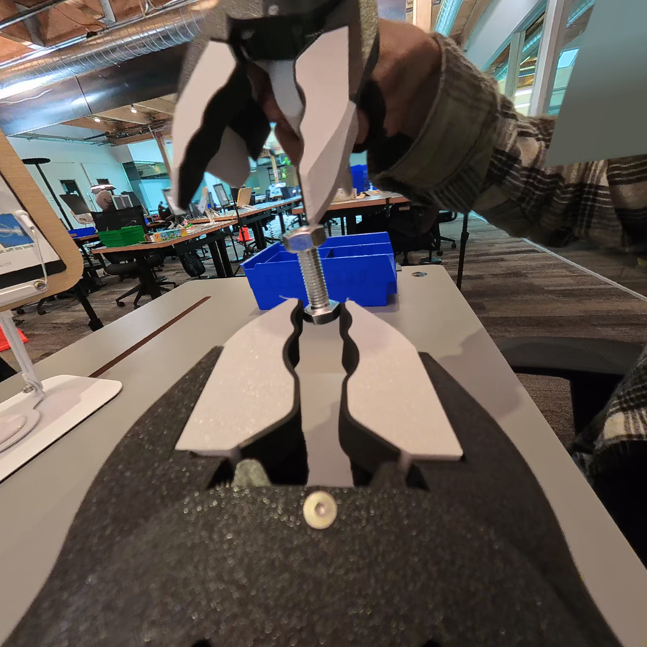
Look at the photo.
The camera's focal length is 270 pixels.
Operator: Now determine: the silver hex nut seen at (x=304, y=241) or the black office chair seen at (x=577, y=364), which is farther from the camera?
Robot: The black office chair
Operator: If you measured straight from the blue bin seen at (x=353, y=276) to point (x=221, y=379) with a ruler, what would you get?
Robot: 43.2 centimeters
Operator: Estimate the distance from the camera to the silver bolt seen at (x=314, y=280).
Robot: 12.2 centimeters
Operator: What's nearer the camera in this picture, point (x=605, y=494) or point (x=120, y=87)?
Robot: Point (x=605, y=494)
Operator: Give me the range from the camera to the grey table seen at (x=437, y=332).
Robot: 40.9 centimeters
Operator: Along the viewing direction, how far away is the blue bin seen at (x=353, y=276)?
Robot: 49.2 centimeters
